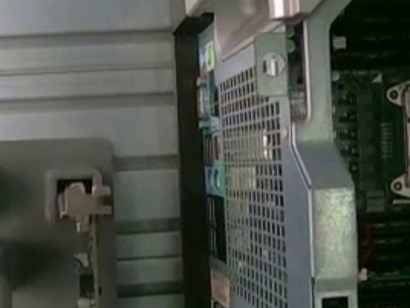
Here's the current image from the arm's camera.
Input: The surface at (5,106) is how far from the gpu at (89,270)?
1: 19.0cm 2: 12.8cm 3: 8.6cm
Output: 2
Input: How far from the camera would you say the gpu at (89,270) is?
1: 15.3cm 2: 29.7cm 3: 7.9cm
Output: 2
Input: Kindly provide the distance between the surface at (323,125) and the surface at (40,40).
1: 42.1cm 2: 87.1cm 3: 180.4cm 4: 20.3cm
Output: 4
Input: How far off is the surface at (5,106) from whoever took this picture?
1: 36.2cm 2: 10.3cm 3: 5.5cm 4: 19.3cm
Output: 1
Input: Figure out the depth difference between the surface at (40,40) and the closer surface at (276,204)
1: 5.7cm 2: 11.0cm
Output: 2
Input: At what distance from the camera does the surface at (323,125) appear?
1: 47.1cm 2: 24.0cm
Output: 2
